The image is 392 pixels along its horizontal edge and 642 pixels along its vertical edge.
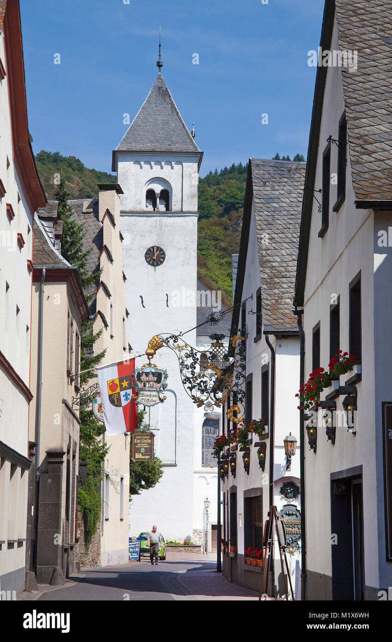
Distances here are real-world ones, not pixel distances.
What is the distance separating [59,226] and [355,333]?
16186 millimetres

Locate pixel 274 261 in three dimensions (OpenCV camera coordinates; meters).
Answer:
(1.92, -1.44, 21.59)

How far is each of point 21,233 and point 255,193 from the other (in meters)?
7.43

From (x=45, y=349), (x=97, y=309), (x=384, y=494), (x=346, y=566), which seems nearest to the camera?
(x=384, y=494)

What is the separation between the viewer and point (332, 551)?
1372 centimetres

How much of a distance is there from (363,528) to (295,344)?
822 cm

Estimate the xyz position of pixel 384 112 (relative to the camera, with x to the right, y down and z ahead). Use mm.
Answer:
(2613, -2886, 12305)

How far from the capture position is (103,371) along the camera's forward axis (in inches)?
930

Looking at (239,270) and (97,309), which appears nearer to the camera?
(239,270)

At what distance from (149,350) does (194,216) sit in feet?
117

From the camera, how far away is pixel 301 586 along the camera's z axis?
52.3ft

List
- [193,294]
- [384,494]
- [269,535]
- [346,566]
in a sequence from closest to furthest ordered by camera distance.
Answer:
[384,494] < [346,566] < [269,535] < [193,294]

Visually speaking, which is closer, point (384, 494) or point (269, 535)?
point (384, 494)

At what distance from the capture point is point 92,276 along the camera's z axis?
103ft

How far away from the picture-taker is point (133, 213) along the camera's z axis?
58188mm

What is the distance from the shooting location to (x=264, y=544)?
17891mm

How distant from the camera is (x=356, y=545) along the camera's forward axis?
44.0 feet

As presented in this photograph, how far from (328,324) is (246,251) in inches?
410

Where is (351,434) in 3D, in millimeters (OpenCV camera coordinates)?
(2157, 1578, 12297)

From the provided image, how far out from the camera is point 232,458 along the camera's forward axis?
85.8ft

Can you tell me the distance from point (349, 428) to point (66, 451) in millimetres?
12563

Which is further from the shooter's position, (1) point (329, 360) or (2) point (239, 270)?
(2) point (239, 270)

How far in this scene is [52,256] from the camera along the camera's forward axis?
23.5 m
